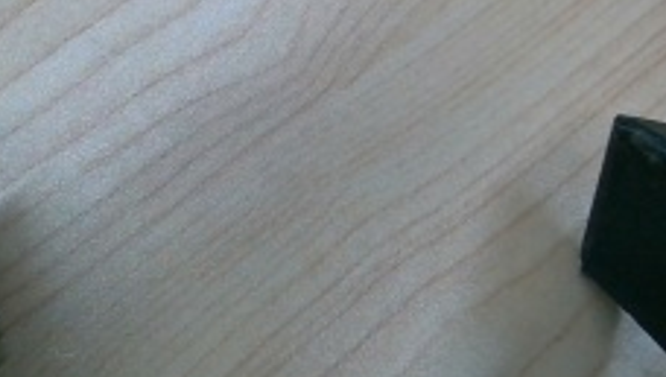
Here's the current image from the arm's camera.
Query: How far is the surface at (387,206) from where the picture was taken (centimeters)?
Result: 10.1 cm
Query: how far between the surface at (337,252) and the surface at (42,71)
(Unit: centimeters)
Result: 5.7 cm
Query: camera to the surface at (454,208) longer than camera to the surface at (658,162)?
Result: Yep
Query: The surface at (42,71) is how far from the camera (centimeters)?
Result: 10.0 cm
Query: Is the separation between the surface at (474,369) and the camera under 5.7 cm?
Result: Nope
Query: Does the surface at (337,252) lie beyond 20 cm of the camera?
Result: Nope
